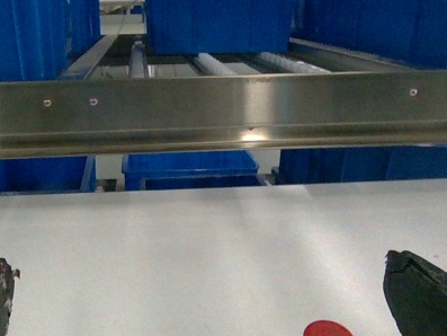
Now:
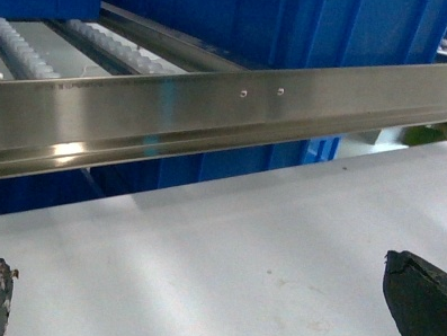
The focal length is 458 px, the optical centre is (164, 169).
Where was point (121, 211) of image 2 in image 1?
[293, 195]
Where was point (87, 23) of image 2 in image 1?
[276, 54]
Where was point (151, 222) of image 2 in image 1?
[320, 206]
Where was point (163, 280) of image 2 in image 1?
[326, 247]
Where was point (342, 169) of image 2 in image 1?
out of view
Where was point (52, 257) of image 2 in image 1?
[232, 220]
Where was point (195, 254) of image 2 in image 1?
[359, 233]
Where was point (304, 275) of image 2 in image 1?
out of view
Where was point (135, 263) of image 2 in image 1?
[302, 232]
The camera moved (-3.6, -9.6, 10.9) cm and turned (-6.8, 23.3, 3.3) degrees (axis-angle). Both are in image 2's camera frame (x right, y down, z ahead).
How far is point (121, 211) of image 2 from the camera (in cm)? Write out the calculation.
Match in image 1: (293, 195)
Lens distortion: small
Corrected for the turn = (293, 195) rotated by (6.8, -23.3, -3.3) degrees = (103, 138)
Disparity in y = 138 - 211 = -73 px
Pixels from centre = 138 - 169 = -31 px
Depth = (focal length × move down - pixels from centre × move ahead) / disparity = (458 × (-9.6) - (-31) × 10.9) / (-73) = (-4396.8 - (-337.9)) / (-73) = -4058.9 / (-73) = 55.6 cm
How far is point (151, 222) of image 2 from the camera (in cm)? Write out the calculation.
Match in image 1: (320, 206)
Lens distortion: small
Corrected for the turn = (320, 206) rotated by (6.8, -23.3, -3.3) degrees = (128, 147)
Disparity in y = 147 - 222 = -75 px
Pixels from centre = 147 - 169 = -22 px
Depth = (focal length × move down - pixels from centre × move ahead) / disparity = (458 × (-9.6) - (-22) × 10.9) / (-75) = (-4396.8 - (-239.8)) / (-75) = -4157 / (-75) = 55.4 cm
